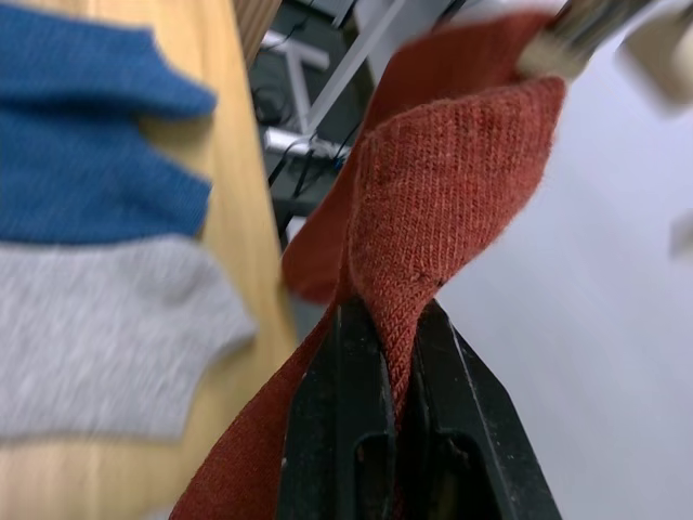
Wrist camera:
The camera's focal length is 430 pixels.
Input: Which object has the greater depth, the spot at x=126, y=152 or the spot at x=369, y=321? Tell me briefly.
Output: Probably the spot at x=126, y=152.
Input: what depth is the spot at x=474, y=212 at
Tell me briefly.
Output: About 75 mm.
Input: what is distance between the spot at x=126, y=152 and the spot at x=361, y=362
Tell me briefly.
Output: Around 231 mm.
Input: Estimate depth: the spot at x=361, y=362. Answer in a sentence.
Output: I'd estimate 65 mm.
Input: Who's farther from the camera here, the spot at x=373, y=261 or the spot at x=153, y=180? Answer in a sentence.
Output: The more distant is the spot at x=153, y=180.
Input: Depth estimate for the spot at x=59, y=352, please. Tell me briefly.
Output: Around 179 mm.
